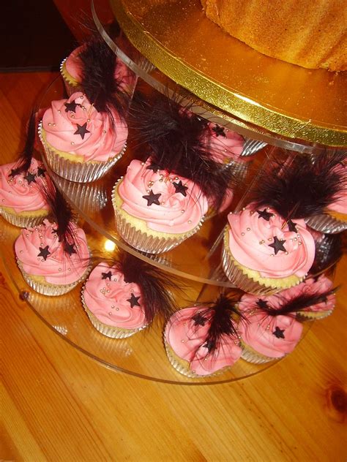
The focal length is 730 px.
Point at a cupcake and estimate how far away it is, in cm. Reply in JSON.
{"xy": [157, 207], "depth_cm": 54.7}
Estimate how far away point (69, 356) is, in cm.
66.7
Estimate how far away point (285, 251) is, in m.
0.55
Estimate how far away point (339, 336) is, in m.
0.76
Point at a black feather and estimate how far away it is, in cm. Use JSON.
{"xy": [178, 143], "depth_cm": 52.6}
